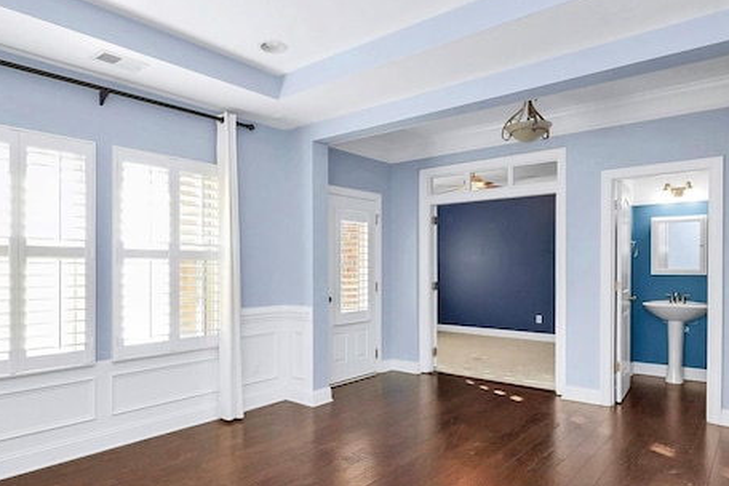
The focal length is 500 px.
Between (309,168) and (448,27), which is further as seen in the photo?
(309,168)

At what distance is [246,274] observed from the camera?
455 centimetres

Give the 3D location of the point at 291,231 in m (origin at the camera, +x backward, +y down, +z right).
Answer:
(-4.94, -0.11, -0.72)

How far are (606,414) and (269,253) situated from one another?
3.38 meters

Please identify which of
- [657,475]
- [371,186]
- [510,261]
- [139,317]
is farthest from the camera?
[510,261]

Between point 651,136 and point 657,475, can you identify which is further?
point 651,136

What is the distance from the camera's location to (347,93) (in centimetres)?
402

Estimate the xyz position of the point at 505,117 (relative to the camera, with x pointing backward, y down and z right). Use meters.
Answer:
(-5.05, -1.20, 1.37)

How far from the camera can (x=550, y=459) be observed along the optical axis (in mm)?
3347

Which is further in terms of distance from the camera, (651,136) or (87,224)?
(651,136)

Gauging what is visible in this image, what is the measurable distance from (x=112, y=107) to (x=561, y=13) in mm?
3022

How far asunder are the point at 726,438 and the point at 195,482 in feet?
12.7

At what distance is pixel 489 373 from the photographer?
20.2ft

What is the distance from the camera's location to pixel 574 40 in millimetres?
3166

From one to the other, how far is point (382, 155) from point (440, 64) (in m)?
2.77

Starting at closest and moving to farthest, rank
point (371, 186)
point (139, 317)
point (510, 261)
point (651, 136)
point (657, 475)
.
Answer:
point (657, 475) → point (139, 317) → point (651, 136) → point (371, 186) → point (510, 261)

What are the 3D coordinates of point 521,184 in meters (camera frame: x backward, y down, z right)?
(-5.44, -0.60, 1.66)

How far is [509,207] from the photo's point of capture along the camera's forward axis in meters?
9.37

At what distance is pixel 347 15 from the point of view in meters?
3.18

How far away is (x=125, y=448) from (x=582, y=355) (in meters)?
4.12

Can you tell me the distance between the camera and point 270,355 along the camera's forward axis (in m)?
4.79

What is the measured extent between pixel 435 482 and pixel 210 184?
290 centimetres

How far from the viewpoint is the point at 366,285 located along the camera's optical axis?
6.05m
